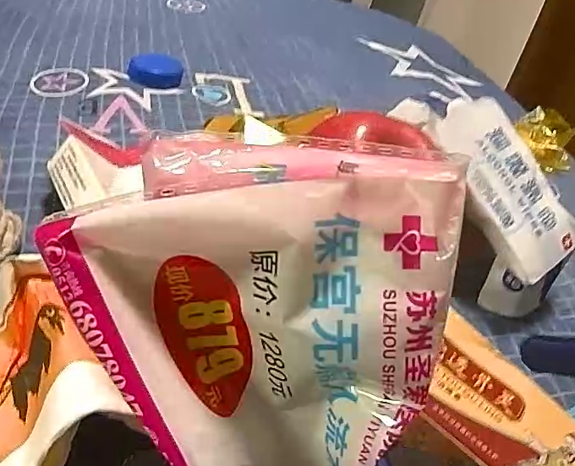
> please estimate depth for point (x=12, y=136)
~27.0 cm.
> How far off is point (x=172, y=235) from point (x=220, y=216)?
~0.8 cm.
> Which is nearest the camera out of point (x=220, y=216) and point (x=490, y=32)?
Point (x=220, y=216).
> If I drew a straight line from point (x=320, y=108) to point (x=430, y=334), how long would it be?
~30.4 cm.
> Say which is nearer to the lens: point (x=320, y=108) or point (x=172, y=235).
Point (x=172, y=235).
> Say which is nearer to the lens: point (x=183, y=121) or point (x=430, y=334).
Point (x=430, y=334).
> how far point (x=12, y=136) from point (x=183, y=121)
~11.0 cm.
